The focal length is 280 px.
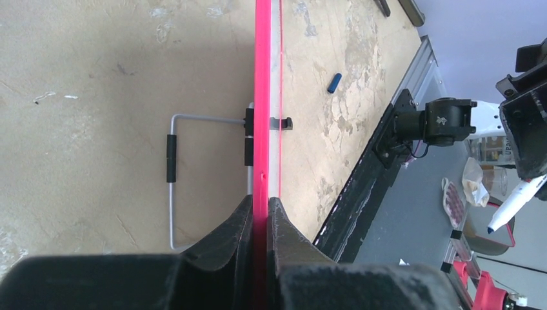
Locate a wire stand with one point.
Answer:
(171, 160)

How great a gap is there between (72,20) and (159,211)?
20.1 cm

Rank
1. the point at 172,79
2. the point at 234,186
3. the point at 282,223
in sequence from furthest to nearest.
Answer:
the point at 234,186
the point at 172,79
the point at 282,223

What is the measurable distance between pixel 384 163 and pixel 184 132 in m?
0.431

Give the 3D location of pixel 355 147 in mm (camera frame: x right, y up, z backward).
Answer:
(151, 19, -538)

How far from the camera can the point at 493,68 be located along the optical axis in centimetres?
69.0

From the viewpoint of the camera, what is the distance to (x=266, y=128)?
0.113m

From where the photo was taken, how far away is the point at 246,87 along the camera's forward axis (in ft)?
1.232

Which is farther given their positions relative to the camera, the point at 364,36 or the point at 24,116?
the point at 364,36

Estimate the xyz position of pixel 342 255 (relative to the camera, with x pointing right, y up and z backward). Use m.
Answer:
(0.118, -0.178, -0.503)

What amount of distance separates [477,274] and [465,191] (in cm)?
31.0

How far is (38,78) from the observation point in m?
0.239

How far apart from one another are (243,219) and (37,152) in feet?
0.784

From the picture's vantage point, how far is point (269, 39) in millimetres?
114

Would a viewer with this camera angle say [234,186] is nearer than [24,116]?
No

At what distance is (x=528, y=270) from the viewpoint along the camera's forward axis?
5.173 ft

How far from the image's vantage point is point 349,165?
526 millimetres

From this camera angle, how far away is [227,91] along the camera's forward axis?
0.357 meters
